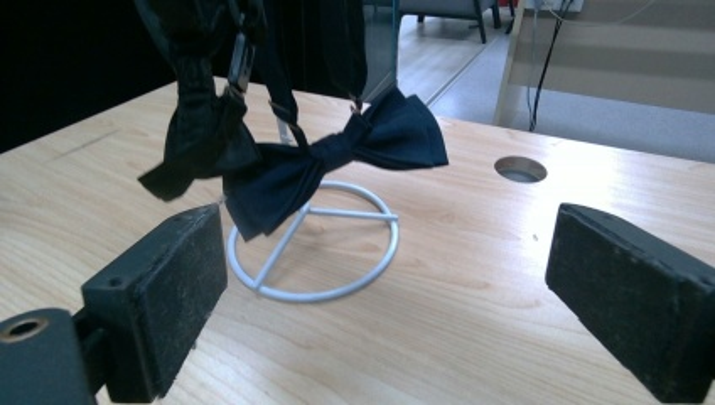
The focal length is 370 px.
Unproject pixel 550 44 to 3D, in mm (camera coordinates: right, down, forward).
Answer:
(662, -537, 1242)

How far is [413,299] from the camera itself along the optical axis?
248mm

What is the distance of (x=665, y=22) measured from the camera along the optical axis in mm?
1092

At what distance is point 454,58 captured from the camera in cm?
263.6

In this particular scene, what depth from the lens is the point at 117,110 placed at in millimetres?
520

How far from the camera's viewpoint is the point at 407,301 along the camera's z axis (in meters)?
0.247

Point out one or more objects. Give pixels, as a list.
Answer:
- dark bow tie [333, 149]

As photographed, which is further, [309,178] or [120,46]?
[120,46]

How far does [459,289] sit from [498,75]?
2.407 metres

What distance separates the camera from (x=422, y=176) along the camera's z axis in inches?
14.20

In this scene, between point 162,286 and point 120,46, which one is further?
point 120,46

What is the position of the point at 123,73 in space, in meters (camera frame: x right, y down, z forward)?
(-0.715, -0.395, 1.118)

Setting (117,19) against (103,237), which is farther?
(117,19)

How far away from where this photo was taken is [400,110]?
0.199 metres

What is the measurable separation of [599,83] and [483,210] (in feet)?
4.142

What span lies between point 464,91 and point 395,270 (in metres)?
2.080

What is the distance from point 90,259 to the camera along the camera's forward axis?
28.9 centimetres

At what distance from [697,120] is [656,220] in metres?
2.095
